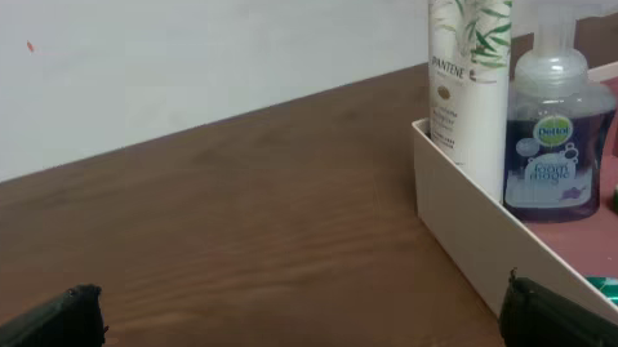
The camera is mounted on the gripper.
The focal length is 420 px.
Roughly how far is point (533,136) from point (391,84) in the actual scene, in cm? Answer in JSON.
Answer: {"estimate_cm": 32.4}
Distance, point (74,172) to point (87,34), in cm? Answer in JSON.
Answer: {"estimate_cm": 18.5}
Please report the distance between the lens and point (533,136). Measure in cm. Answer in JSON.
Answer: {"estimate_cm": 28.8}
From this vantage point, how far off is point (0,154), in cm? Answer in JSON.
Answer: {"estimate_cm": 55.4}
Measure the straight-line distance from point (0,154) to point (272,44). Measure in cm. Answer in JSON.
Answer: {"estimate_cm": 40.3}
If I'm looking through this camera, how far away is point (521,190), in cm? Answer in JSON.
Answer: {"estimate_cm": 31.5}
